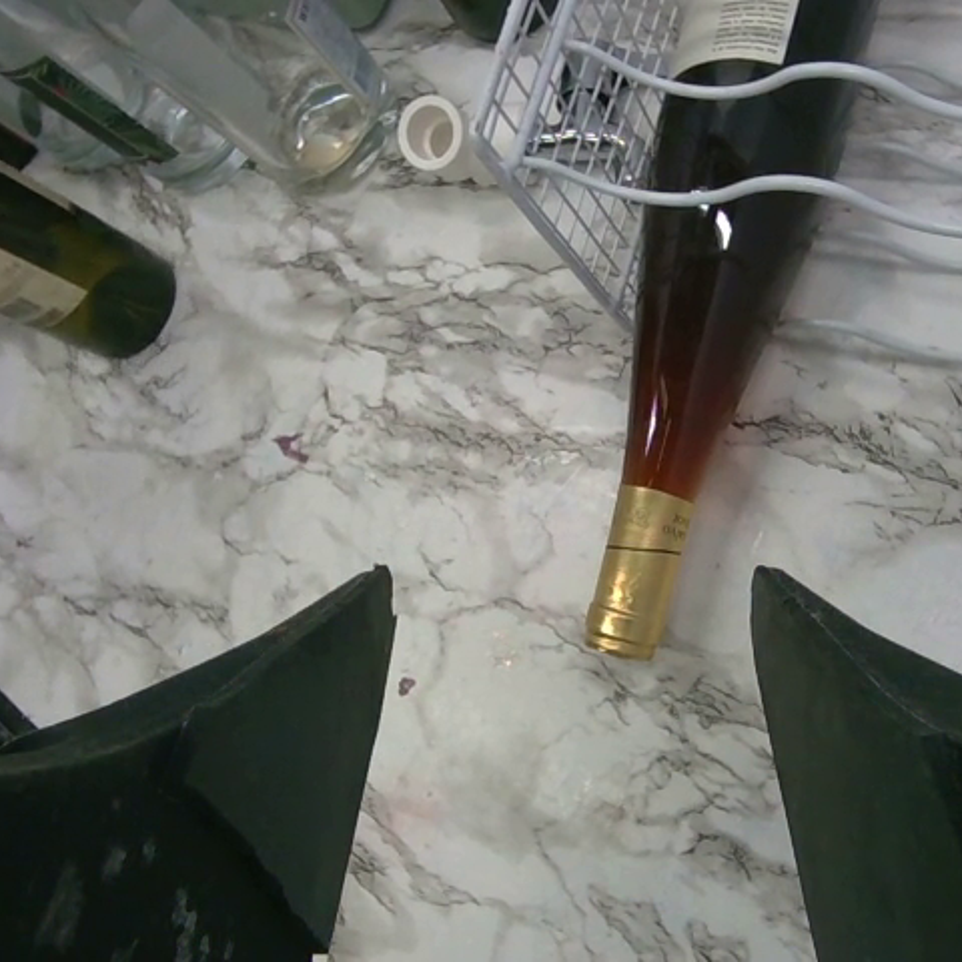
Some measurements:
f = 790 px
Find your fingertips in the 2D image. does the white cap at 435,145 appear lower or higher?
In the 2D image, the white cap at 435,145 appears higher than the fingertips.

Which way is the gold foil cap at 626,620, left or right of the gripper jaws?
I'm going with right.

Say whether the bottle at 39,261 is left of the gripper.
yes

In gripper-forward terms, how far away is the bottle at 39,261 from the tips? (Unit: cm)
27.7cm forward.

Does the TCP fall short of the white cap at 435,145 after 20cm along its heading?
yes

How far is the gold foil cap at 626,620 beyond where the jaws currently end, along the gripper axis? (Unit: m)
Estimated 0.068m.

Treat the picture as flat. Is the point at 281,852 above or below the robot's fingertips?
In the picture, the point at 281,852 is below the robot's fingertips.

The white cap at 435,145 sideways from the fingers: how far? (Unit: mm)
My estimate is 72mm to the left.

